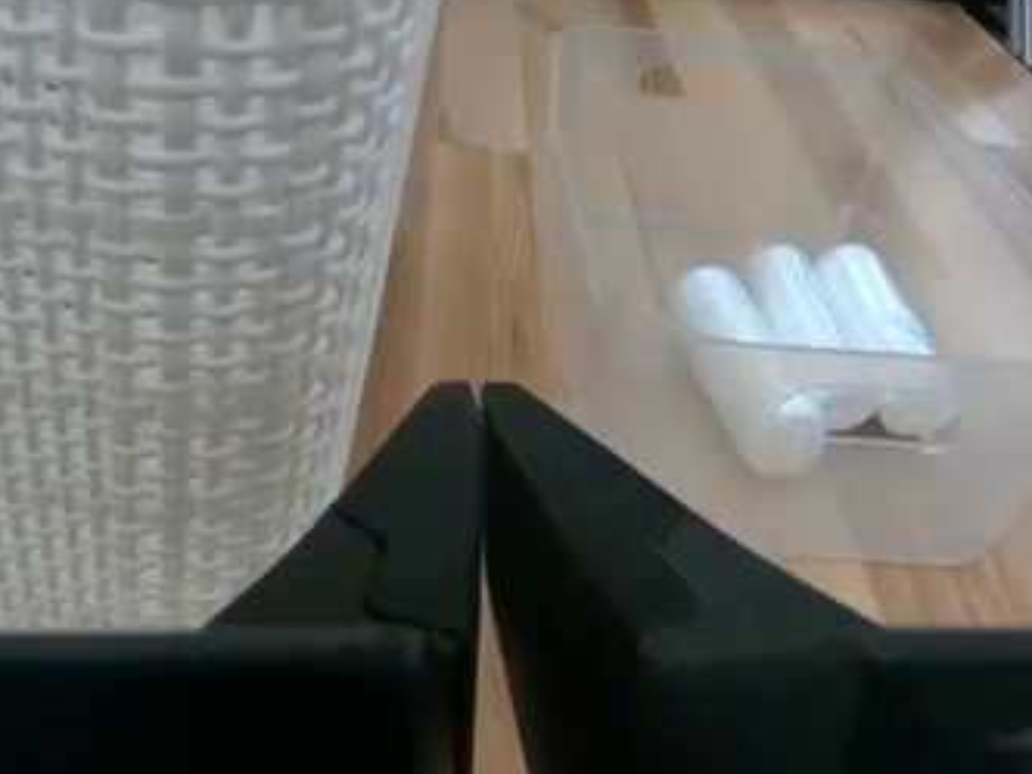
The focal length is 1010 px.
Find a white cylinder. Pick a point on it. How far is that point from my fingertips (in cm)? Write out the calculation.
Where the fingertips would meet: at (490, 427), depth ≈ 11.0 cm
White cylinder: at (772, 418), depth ≈ 30.6 cm
Ahead = object depth - fingertip depth = 30.6 - 11.0 = 19.6 cm
Right of the fingertips ≈ 10.4 cm
Down from the fingertips ≈ 3.2 cm
Straight-line distance = √(ahead² + right² + down²) = √(19.6² + 10.4² + 3.2²) = 22.4 cm
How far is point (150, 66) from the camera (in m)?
0.102
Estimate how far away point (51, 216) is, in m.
0.114
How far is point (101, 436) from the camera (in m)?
0.133
